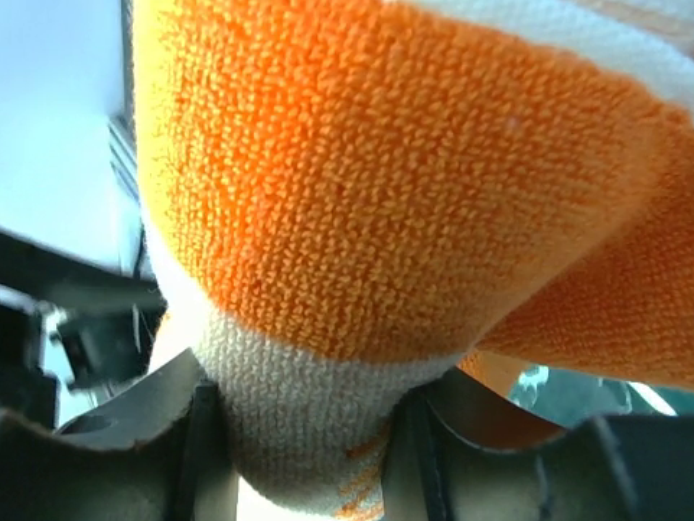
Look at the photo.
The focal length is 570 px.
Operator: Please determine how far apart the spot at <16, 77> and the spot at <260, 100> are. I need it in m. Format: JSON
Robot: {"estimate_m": 0.681}
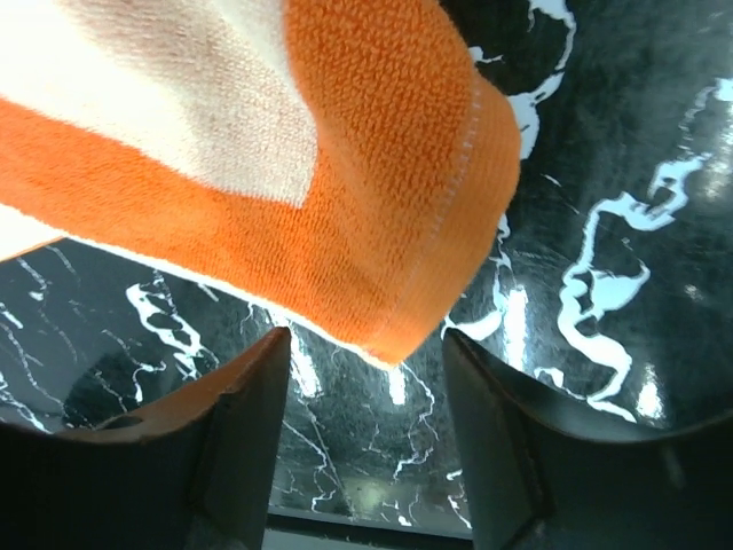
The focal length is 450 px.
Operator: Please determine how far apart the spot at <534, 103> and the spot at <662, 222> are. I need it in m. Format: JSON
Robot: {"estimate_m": 0.049}
